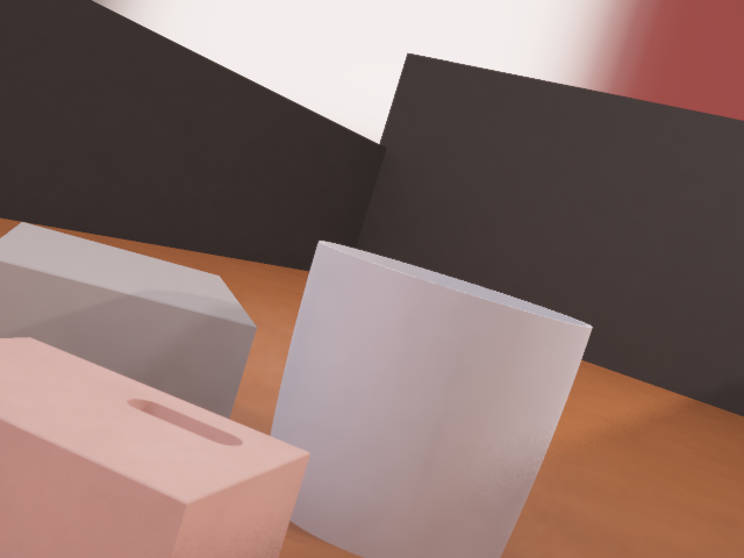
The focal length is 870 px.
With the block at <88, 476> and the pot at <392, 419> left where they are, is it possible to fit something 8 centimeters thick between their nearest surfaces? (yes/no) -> No.
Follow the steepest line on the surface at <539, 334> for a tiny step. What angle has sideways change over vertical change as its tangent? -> 1°.
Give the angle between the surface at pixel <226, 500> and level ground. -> 90°.
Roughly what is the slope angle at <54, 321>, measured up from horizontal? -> 90°.
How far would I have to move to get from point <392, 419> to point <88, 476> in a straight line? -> 13 centimeters.
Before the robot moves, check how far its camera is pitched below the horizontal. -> 4°.
